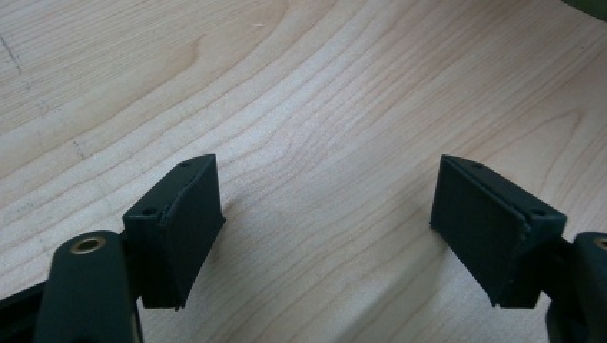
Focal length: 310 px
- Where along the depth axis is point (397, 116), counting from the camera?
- 12.4 centimeters
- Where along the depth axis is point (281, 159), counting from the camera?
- 11.4 centimeters
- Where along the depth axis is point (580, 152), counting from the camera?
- 11.7 centimeters
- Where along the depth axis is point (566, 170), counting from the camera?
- 11.3 centimeters
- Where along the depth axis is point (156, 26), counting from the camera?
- 14.6 centimeters
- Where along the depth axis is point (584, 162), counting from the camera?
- 11.5 centimeters
